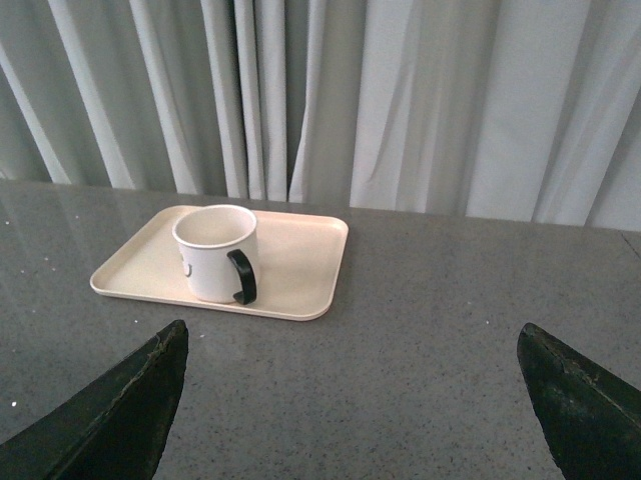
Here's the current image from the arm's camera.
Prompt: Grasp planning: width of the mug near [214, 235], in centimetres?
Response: 8.2

